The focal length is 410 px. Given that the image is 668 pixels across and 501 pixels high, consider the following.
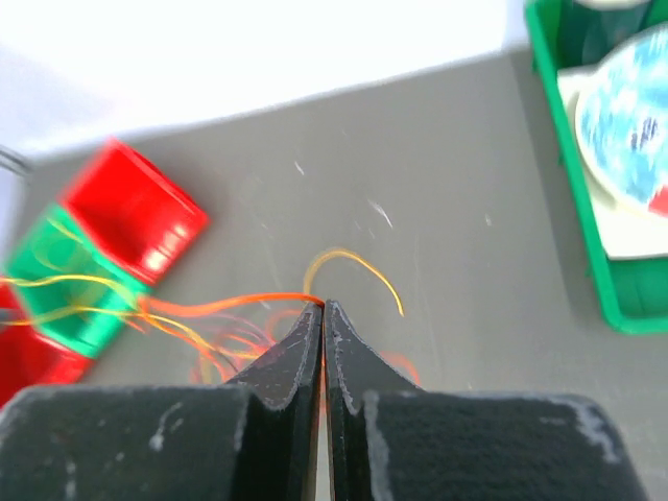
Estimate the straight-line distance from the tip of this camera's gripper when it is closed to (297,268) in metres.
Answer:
0.358

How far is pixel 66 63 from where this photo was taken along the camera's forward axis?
22.57 inches

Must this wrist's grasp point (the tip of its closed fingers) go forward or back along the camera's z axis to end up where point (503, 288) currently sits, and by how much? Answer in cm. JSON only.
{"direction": "forward", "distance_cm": 27.2}

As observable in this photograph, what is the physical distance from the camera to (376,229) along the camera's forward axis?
0.488m

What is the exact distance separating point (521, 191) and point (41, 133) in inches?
31.16

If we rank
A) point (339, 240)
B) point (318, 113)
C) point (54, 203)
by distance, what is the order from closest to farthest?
point (339, 240) < point (318, 113) < point (54, 203)

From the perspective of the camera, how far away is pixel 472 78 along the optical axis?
0.510 metres

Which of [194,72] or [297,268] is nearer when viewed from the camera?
[297,268]

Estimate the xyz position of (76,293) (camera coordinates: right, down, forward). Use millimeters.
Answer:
(-376, 58, 591)

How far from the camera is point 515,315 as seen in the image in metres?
0.409

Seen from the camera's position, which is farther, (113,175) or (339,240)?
(113,175)

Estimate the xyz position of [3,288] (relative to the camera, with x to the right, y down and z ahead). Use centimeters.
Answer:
(-45.3, 4.8, 55.5)

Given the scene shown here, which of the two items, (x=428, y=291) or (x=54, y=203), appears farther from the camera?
(x=54, y=203)

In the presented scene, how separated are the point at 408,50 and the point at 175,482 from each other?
61.0 cm

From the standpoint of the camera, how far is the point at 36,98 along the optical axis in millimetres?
640

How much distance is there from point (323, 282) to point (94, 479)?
460 mm

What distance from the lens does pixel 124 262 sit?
51.6 centimetres

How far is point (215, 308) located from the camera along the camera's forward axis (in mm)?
526

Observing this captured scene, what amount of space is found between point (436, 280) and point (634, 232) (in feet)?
0.614

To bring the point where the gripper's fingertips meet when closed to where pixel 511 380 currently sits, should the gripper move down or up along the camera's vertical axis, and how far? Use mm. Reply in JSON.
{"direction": "down", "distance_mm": 102}

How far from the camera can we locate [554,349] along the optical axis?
38.8 centimetres

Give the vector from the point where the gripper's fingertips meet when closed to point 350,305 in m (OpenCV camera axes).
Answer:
(0.022, 0.039, 0.320)

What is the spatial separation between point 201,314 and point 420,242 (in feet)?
0.956

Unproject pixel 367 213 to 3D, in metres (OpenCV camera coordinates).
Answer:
(0.041, -0.049, 0.498)

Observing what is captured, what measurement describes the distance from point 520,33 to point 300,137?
0.311 meters

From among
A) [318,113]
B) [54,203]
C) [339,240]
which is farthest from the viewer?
[54,203]

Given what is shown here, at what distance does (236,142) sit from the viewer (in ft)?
1.986
